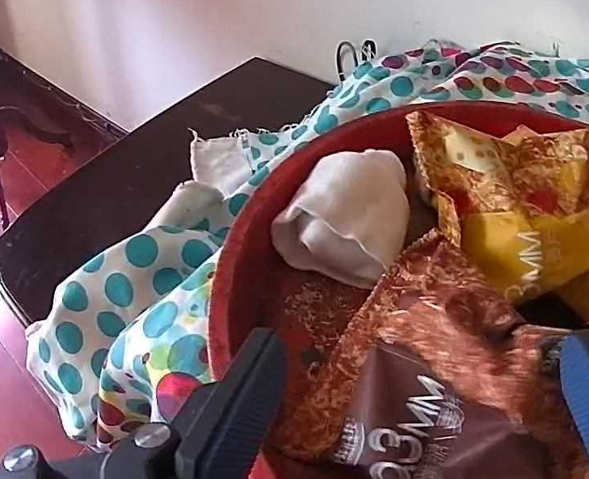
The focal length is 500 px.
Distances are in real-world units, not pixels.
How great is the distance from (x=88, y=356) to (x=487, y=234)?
0.307 m

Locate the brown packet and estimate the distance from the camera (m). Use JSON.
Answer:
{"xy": [454, 418], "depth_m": 0.157}

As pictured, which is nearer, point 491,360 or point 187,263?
point 491,360

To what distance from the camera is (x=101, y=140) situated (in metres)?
1.284

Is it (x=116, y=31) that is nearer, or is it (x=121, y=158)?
(x=121, y=158)

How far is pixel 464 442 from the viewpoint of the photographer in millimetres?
150

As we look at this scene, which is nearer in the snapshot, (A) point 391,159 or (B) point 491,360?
(B) point 491,360

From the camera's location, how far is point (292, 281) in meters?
0.259

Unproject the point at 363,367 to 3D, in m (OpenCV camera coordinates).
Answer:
(0.025, 0.049, 0.185)

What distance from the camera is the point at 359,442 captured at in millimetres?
171

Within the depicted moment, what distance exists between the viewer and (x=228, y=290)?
211 mm

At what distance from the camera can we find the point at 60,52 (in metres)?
1.233

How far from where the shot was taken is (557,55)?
0.445 meters

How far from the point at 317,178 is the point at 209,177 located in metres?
0.309

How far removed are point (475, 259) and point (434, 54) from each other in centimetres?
37.2

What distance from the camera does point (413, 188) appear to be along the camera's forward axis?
0.887ft

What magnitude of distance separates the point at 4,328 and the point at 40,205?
0.580 m

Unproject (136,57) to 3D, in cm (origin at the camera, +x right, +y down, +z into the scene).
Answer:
(-35.4, -36.8, 97.4)
